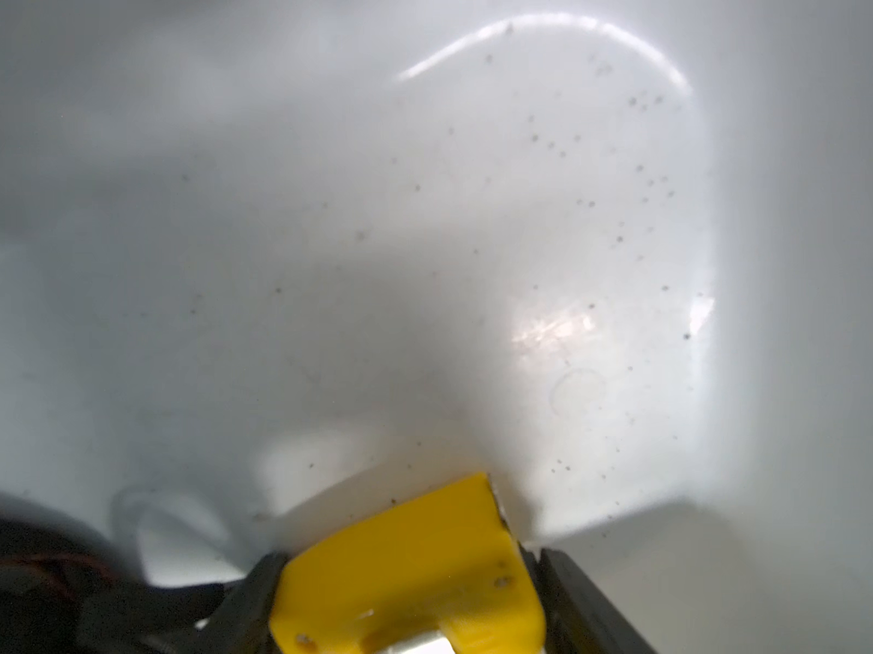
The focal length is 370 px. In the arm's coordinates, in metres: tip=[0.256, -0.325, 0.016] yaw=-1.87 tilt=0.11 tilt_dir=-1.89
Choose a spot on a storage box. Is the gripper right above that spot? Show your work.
Storage box: pixel (410, 197)
Where the gripper would land: (411, 549)
Offset right in the picture: about 0.000 m
Offset up in the picture: about 0.082 m
Picture right, in the arm's axes = (cos(yaw), sin(yaw)) = (cos(-1.87), sin(-1.87)) = (-0.295, -0.956)
Picture up, in the arm's axes = (-sin(yaw), cos(yaw)) = (0.956, -0.295)
Move = offset right * picture right + offset up * picture up = 0.000 * (-0.295, -0.956) + 0.082 * (0.956, -0.295) = (0.078, -0.024) m
Target = tip + move = (0.256, -0.325) + (0.078, -0.024) = (0.334, -0.349) m
Distance to move = sqrt(0.078^2 + (-0.024)^2) = 0.082 m
Lined up (within 0.02 m)? 0.082 >= 0.02, so no
